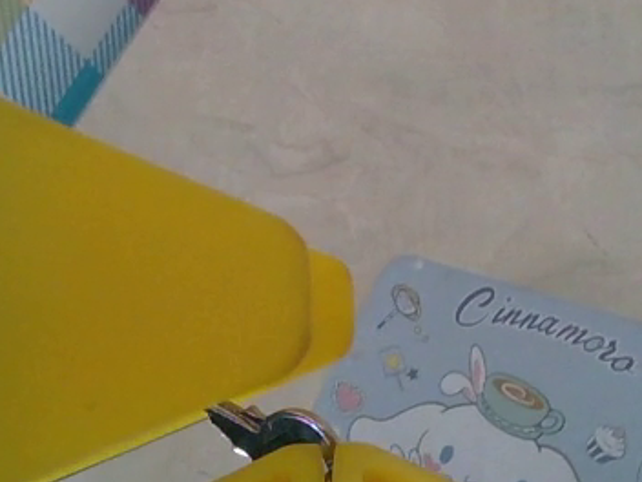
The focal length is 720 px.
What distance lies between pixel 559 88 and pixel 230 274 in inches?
17.55

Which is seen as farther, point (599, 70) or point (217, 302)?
point (599, 70)

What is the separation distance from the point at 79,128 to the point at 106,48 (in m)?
0.145

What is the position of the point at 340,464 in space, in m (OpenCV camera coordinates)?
(0.002, 0.026, 0.085)

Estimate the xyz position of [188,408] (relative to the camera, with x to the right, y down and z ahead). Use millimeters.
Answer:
(-11, 14, 62)

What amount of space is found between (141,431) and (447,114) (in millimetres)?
465

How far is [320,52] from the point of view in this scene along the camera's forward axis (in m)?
0.593

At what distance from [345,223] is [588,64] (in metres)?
0.192

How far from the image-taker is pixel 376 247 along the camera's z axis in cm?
47.5

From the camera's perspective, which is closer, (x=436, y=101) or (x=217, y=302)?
(x=217, y=302)

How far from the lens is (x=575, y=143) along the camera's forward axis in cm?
44.3

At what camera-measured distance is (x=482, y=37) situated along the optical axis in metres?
0.519

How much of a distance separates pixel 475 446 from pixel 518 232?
0.162 m

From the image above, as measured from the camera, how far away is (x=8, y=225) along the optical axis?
53 mm

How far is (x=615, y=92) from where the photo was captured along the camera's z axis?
44.7cm

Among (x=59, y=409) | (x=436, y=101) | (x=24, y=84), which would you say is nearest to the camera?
(x=59, y=409)

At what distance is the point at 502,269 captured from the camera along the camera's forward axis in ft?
1.401

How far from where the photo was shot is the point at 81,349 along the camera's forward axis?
5.6cm

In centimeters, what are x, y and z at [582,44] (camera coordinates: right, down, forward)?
(17.5, -13.1, 47.5)

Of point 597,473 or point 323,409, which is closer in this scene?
point 597,473

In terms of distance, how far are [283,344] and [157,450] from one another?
44.3cm

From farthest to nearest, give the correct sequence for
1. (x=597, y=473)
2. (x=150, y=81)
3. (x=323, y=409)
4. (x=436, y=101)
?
1. (x=150, y=81)
2. (x=436, y=101)
3. (x=323, y=409)
4. (x=597, y=473)

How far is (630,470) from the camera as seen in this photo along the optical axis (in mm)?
280
